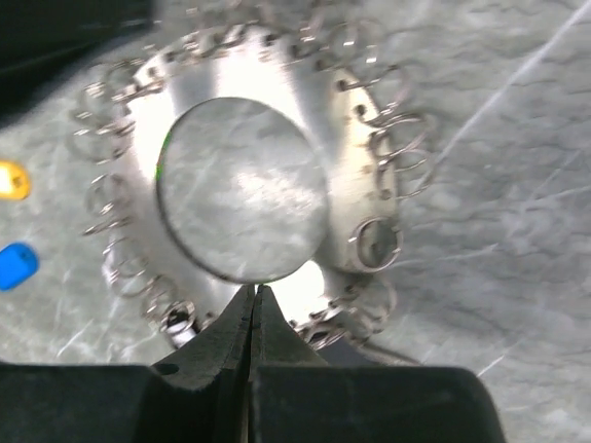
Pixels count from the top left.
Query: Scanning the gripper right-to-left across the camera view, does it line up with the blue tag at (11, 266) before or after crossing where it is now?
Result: After.
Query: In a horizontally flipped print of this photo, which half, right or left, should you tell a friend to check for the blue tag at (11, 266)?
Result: Right.
